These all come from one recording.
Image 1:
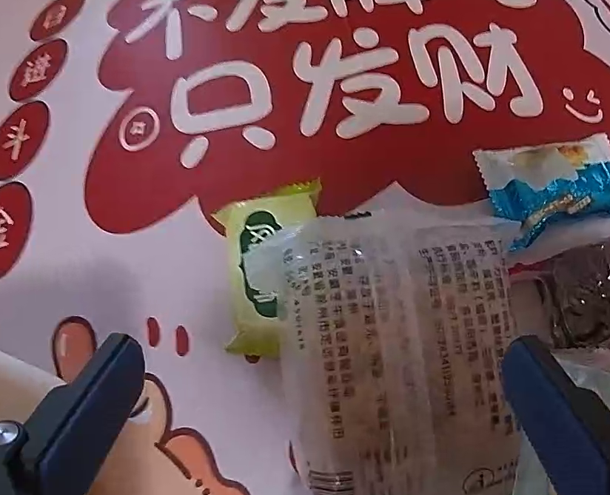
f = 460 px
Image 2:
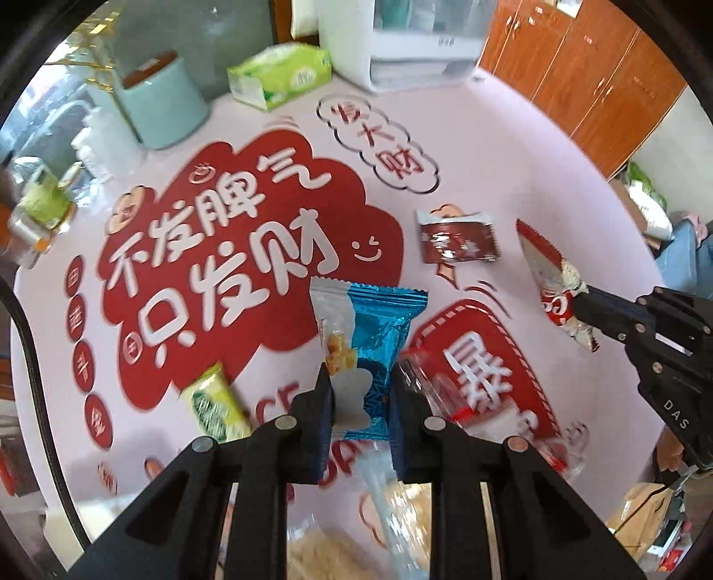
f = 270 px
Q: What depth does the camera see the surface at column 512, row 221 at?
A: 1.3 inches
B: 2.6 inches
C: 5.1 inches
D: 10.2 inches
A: D: 10.2 inches
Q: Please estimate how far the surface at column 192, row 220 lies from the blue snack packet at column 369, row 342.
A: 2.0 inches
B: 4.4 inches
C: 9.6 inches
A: C: 9.6 inches
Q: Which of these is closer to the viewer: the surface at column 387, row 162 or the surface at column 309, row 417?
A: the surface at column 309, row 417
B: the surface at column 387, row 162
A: A: the surface at column 309, row 417
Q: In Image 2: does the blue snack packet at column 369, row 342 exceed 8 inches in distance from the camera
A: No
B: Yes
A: A: No
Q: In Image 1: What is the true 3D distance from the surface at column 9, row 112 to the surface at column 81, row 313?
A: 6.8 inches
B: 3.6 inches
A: A: 6.8 inches
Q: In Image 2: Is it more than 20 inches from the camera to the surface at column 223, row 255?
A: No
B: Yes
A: A: No
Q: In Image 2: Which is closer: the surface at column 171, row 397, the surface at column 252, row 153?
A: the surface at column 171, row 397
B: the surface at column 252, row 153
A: A: the surface at column 171, row 397
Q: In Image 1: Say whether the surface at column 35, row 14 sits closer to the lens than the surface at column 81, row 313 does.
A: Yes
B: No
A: B: No
